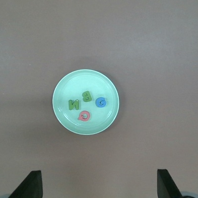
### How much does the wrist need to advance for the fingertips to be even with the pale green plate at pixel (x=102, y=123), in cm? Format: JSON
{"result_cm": 43.7}

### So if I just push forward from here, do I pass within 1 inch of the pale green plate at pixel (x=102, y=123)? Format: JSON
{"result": false}

